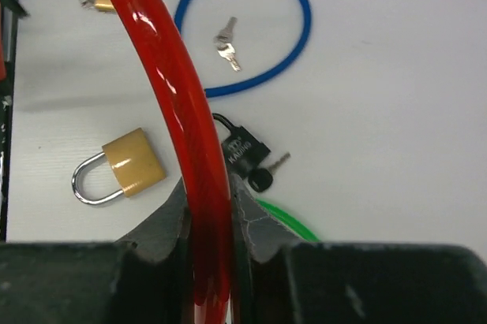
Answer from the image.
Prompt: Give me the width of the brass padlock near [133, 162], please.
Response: about 5.9cm

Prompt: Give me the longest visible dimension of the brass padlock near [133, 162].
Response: about 10.0cm

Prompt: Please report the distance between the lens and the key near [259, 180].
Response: about 39.7cm

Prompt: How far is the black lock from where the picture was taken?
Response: about 38.7cm

